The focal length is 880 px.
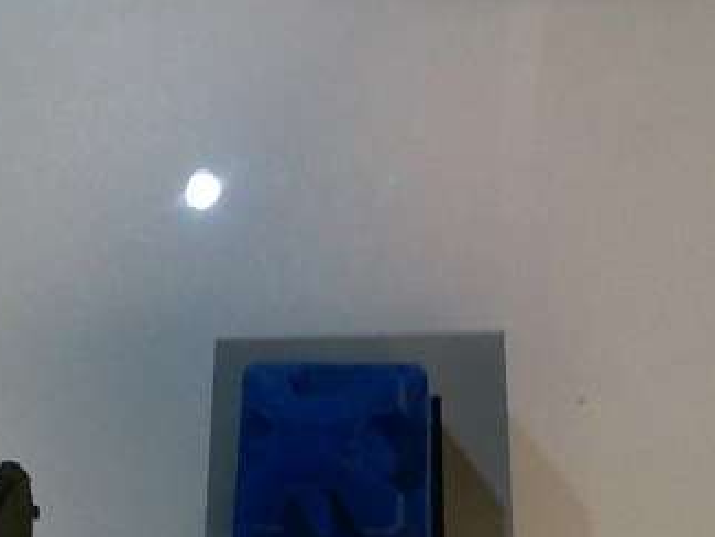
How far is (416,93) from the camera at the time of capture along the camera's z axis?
378mm

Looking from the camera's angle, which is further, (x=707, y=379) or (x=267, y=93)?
(x=267, y=93)

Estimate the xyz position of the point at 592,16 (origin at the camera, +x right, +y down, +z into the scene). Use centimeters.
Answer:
(10.1, -10.8, 38.4)

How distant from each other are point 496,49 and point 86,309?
0.205 m

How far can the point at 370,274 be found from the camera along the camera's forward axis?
0.350 meters

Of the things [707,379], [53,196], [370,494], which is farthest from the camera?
[53,196]

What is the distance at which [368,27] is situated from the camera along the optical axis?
1.288 ft

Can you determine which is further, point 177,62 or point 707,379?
point 177,62

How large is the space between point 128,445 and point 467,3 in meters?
0.238

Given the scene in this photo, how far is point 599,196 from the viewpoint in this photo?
1.156 feet

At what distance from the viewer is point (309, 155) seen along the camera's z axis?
372 mm

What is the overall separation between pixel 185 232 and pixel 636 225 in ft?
0.594

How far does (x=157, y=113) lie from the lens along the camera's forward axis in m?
0.387

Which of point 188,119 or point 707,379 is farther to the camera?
point 188,119

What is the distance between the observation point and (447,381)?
252 millimetres

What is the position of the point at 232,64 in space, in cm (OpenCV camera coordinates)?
(-5.6, -9.0, 39.2)

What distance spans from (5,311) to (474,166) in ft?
0.666

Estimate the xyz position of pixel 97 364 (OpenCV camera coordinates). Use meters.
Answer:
(-0.104, 0.038, 0.346)

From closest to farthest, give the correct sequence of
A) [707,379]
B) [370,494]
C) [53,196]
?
[370,494] < [707,379] < [53,196]

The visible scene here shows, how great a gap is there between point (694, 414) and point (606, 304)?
5.1 centimetres

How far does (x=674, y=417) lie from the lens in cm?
31.9

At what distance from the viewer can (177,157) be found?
0.378 meters

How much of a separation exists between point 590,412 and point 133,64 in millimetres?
248
